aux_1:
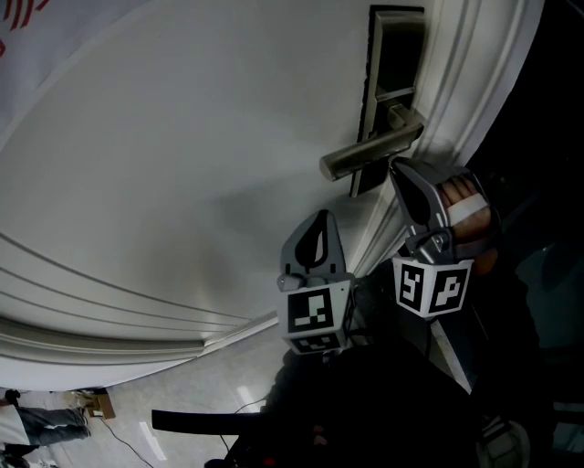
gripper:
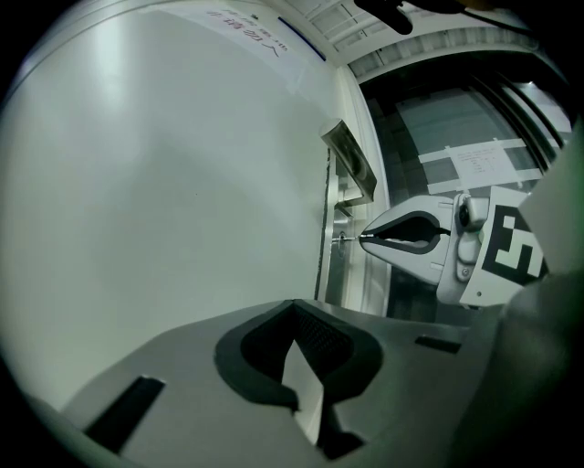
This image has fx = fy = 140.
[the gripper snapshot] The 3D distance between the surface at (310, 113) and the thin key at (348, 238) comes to 22.5cm.
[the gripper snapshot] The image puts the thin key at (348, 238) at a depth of 21.1cm.
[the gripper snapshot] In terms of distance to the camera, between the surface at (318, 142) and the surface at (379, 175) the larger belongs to the surface at (379, 175).
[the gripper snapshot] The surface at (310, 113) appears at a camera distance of 19.2cm.
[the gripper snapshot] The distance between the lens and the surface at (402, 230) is 14.3cm.
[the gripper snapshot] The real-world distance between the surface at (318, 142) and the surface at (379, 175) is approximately 19.9cm.
